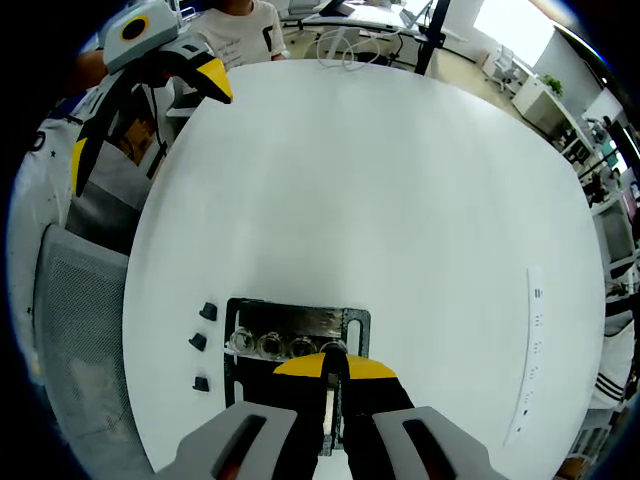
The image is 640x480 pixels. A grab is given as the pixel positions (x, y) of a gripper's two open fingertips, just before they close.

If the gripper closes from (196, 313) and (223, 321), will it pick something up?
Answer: Yes

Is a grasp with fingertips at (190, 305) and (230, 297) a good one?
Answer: No

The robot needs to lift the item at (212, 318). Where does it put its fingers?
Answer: [[209, 293], [210, 331]]

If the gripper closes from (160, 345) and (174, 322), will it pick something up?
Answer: No

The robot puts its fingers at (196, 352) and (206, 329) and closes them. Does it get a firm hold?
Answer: Yes

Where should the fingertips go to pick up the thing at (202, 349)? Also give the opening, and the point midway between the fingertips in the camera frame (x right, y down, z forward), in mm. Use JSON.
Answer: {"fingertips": [[194, 353], [207, 327]], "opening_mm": 36, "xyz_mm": [-134, 89, 177]}

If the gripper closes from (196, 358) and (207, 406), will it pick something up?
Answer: Yes

